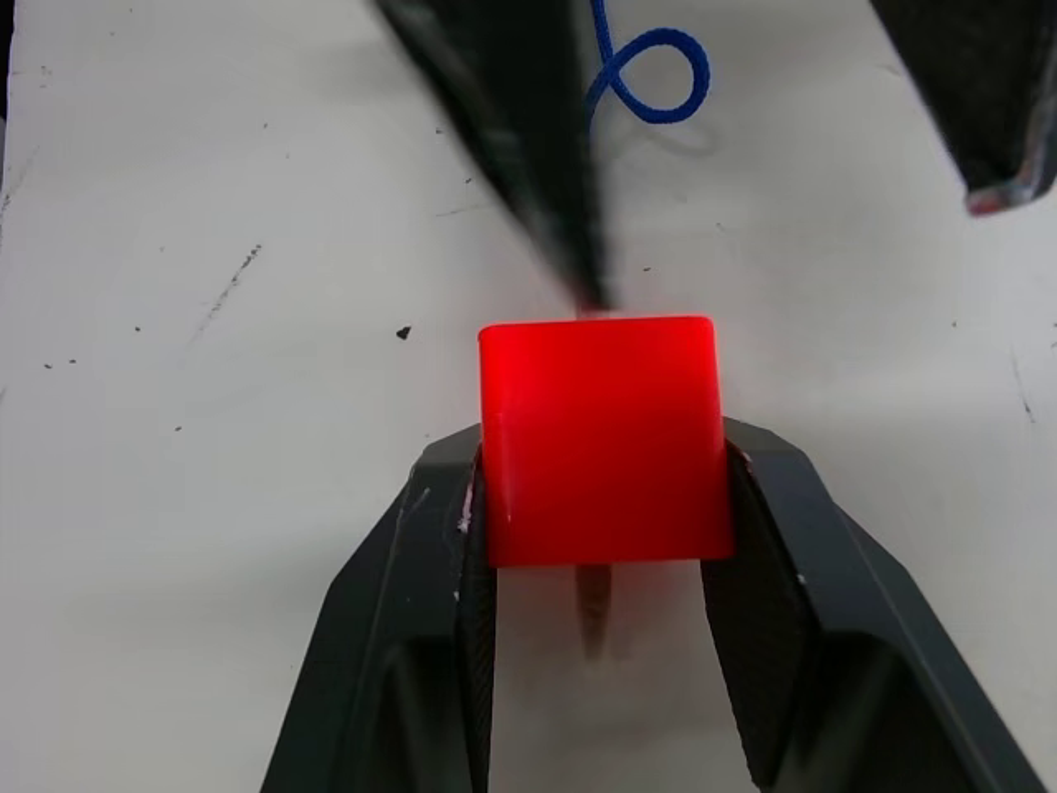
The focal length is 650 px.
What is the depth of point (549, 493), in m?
0.077
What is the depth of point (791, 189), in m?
0.115
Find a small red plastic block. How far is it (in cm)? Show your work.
Pixel: (603, 450)
Endpoints: (598, 319), (610, 561)
Size in the image = sqrt((610 - 598)**2 + (561 - 319)**2) = 242 px
Physical size ~ 2.9 cm
Distance from the camera = focal length * physical size / size in the image = 650 * 2.9 / 242 = 7.8 cm
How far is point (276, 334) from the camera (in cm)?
11.0
